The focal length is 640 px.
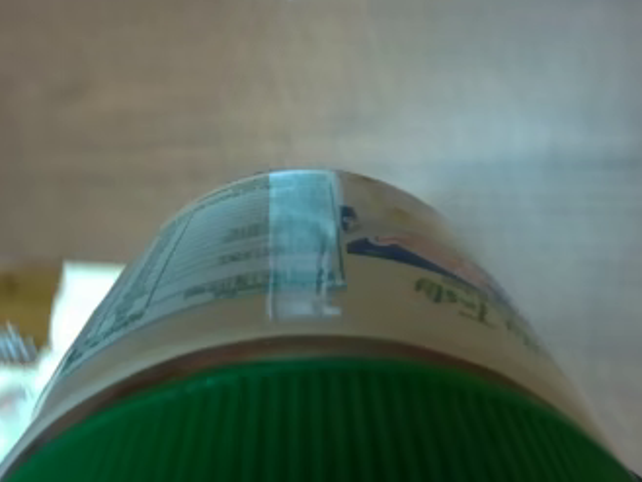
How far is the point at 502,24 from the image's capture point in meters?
0.347

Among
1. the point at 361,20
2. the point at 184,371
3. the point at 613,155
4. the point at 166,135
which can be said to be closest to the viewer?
the point at 184,371

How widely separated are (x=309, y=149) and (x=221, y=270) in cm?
28.9

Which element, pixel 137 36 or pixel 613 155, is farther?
pixel 137 36

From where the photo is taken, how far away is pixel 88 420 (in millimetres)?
66

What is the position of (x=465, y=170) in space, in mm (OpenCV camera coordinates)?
(80, -39, 350)

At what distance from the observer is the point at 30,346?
1.239ft

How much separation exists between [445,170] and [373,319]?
11.48 inches

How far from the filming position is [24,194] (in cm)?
40.5

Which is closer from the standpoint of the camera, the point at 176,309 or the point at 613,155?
the point at 176,309

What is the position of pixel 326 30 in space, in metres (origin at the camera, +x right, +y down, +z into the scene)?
(0.004, -0.123, 0.366)

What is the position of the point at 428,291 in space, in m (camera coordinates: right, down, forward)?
(0.014, 0.006, 0.081)

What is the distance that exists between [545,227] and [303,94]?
156mm

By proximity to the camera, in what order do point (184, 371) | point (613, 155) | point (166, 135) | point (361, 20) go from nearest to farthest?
point (184, 371) → point (613, 155) → point (361, 20) → point (166, 135)

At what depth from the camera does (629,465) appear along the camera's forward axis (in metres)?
0.333

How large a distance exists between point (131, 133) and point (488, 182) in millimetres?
216

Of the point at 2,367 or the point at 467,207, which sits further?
the point at 2,367

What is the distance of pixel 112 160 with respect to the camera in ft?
1.288

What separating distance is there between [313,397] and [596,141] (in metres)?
0.321

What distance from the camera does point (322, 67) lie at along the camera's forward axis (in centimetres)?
36.7

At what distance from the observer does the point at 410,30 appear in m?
0.357

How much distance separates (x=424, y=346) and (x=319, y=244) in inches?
0.95

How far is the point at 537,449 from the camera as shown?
6.2 cm
